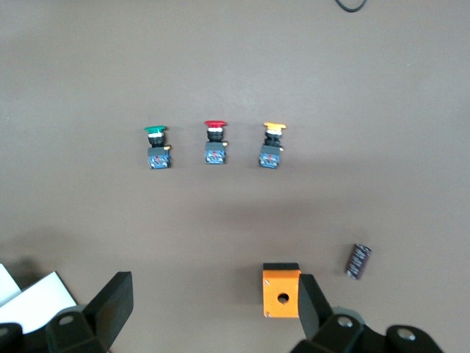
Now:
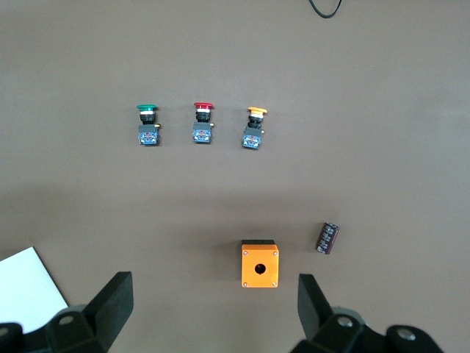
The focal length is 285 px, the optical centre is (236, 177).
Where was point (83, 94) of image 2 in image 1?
[90, 117]
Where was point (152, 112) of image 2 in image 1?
[161, 134]
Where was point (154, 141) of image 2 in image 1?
[165, 165]
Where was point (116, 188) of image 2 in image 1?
[130, 213]
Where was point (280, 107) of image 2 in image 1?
[300, 119]
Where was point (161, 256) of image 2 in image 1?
[180, 280]
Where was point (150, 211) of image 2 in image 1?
[166, 235]
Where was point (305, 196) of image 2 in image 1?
[331, 216]
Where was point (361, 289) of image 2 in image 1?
[398, 314]
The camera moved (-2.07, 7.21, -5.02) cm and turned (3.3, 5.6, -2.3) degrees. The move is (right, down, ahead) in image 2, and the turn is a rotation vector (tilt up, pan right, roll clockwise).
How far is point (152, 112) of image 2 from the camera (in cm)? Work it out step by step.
Same point in image 1: (161, 134)
Lens distortion: small
Without the rotation = (161, 134) rotated by (-3.3, -5.6, 2.3) degrees = (133, 146)
Disparity in y = 146 − 112 = 34 px
Pixels from centre = 146 − 177 = -31 px
Depth = (focal length × move down − pixels from centre × move ahead) ÷ disparity = (285 × 7.21 − (-31) × (-5.02)) ÷ 34 = (2054.85 − 155.62) ÷ 34 = 1899.23 ÷ 34 = 55.9 cm
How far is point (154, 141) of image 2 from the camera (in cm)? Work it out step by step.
Same point in image 1: (165, 165)
Lens distortion: small
Without the rotation = (165, 165) rotated by (-3.3, -5.6, 2.3) degrees = (135, 178)
Disparity in y = 178 − 141 = 37 px
Pixels from centre = 178 − 177 = 1 px
Depth = (focal length × move down − pixels from centre × move ahead) ÷ disparity = (285 × 7.21 − 1 × (-5.02)) ÷ 37 = (2054.85 − (-5.02)) ÷ 37 = 2059.87 ÷ 37 = 55.7 cm
